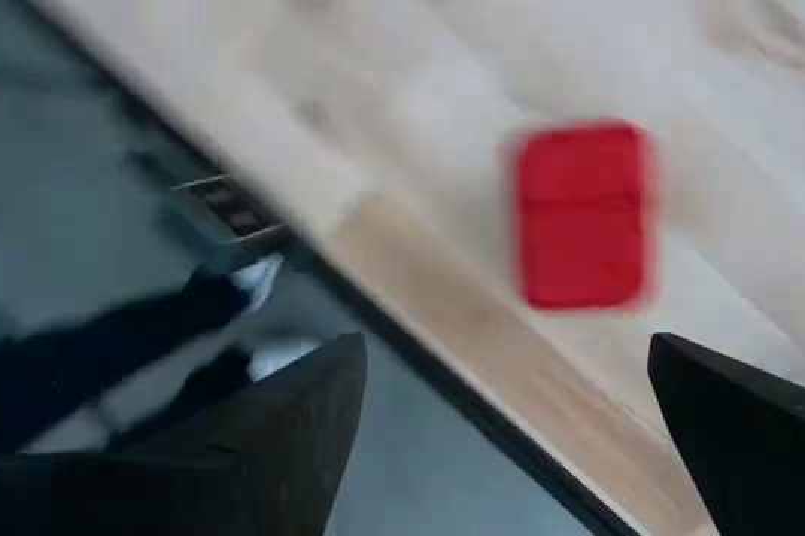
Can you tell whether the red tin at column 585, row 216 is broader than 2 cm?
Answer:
Yes
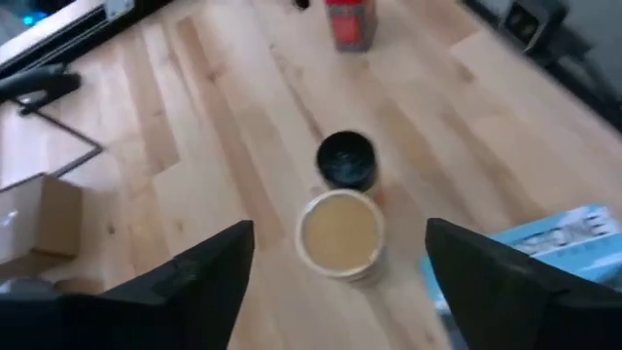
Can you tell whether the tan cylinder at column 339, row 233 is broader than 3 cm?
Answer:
Yes
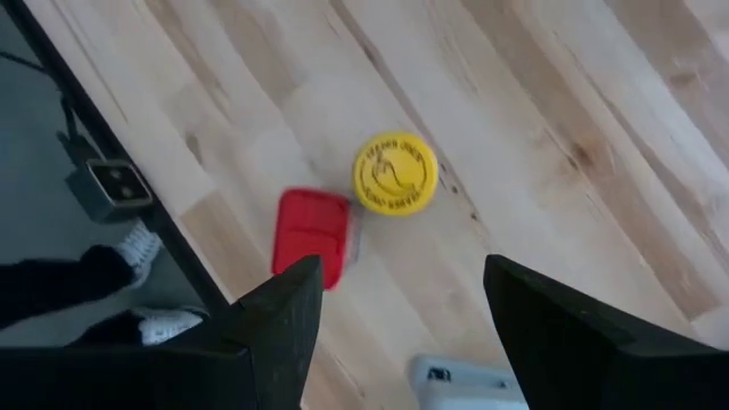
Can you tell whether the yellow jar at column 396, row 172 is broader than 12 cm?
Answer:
No
